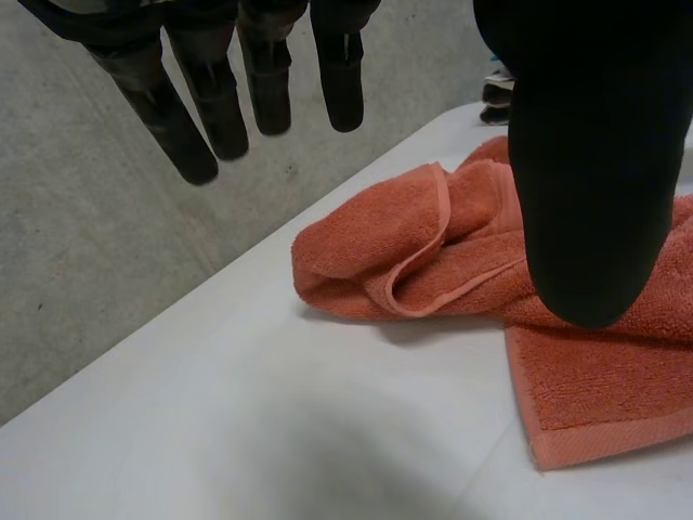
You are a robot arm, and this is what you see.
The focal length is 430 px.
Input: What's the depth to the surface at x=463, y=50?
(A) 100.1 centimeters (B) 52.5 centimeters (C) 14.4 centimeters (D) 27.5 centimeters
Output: A
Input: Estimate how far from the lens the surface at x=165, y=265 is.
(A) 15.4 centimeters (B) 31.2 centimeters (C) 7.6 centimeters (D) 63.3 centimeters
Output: D
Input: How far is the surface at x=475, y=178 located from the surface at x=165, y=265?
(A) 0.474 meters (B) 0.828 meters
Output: A
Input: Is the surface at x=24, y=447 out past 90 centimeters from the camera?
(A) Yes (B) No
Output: B
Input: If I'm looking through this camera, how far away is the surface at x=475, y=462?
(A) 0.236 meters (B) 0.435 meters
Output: A
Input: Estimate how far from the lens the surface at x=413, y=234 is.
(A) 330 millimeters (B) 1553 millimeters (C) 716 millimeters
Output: A
